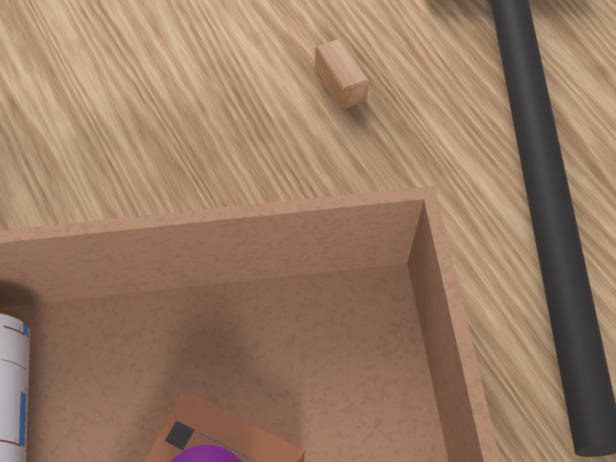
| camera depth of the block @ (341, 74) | 539 mm. |
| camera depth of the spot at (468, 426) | 389 mm. |
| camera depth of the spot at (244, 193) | 521 mm. |
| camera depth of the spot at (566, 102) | 559 mm. |
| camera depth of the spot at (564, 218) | 486 mm. |
